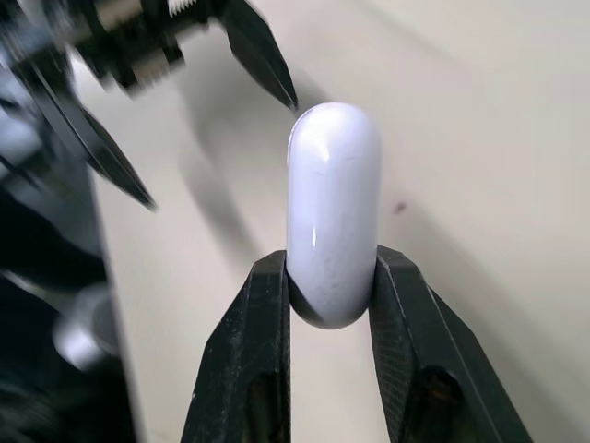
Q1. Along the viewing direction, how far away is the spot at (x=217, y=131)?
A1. 22.3 centimetres

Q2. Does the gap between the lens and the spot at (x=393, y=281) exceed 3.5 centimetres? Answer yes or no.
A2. yes

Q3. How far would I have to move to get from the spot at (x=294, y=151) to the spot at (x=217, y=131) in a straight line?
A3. 15.8 centimetres

